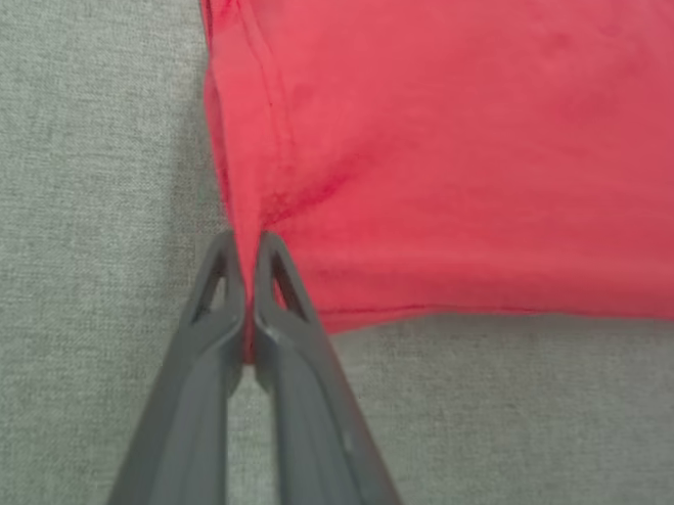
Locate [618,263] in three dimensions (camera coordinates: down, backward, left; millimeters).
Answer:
(4, -216, -107)

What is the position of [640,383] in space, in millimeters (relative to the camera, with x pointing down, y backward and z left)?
(47, -202, -107)

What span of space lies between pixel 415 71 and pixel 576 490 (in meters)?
0.164

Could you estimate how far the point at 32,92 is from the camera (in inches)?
5.40

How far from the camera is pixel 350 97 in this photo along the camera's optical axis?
0.636 ft

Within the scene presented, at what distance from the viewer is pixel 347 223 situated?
17.5cm

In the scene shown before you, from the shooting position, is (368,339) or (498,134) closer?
(368,339)

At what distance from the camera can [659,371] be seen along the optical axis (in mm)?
208

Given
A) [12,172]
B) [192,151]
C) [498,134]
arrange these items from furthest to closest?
[498,134] → [192,151] → [12,172]

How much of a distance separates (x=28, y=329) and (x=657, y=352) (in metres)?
0.220

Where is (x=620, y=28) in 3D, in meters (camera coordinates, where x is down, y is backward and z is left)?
(-0.128, -0.309, -0.158)

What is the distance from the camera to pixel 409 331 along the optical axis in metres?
0.168

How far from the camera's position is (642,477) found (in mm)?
187

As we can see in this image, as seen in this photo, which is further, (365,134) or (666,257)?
(666,257)

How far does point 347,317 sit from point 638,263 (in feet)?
0.425

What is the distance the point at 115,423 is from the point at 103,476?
1.3 centimetres

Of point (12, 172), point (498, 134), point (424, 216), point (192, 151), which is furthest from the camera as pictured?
point (498, 134)

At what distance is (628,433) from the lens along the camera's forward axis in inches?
7.53

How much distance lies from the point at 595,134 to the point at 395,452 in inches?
7.19

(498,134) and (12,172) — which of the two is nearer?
(12,172)

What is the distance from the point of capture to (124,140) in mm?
145

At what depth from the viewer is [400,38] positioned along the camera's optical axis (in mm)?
224

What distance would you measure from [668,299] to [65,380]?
22.1 cm
